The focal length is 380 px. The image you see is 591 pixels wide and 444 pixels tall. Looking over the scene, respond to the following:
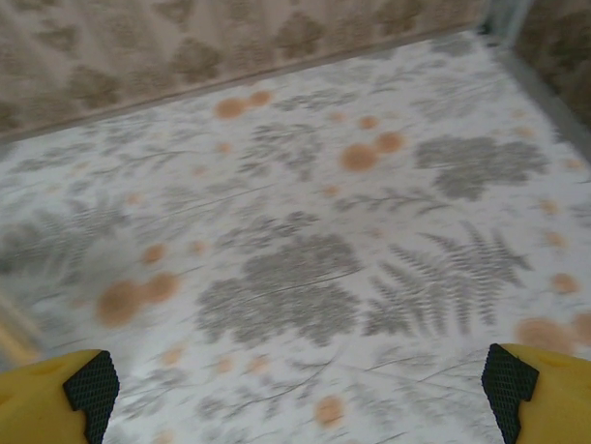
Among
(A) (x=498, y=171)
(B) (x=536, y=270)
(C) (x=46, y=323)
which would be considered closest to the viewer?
(B) (x=536, y=270)

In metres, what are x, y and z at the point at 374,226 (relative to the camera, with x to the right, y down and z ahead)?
(0.076, 0.005, 0.365)

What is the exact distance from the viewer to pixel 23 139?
0.49 metres

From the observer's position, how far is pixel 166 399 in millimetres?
303

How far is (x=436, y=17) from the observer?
1.719ft

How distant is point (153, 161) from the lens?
1.458 ft

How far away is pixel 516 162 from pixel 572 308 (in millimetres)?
155

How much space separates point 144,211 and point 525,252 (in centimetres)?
37.7

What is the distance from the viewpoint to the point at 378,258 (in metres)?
0.35

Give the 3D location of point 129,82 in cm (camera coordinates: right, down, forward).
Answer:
(-22.1, -18.5, 49.6)

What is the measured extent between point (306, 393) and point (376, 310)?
0.09 meters

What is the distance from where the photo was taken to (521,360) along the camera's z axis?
80 millimetres

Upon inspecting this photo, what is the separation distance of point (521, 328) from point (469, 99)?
270 millimetres

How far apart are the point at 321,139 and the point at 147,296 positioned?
0.815 feet

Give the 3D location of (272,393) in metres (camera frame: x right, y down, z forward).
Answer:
(-0.018, 0.135, 0.296)

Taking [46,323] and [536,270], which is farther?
[46,323]

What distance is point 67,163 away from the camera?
0.46 metres

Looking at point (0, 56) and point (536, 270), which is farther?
point (0, 56)

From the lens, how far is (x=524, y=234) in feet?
1.13

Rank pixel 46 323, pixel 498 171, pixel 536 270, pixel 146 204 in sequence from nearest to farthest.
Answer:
pixel 536 270, pixel 46 323, pixel 498 171, pixel 146 204

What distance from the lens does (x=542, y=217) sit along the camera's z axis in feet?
1.15

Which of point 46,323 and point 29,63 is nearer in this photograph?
point 46,323

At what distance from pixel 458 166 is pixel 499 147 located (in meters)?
0.05
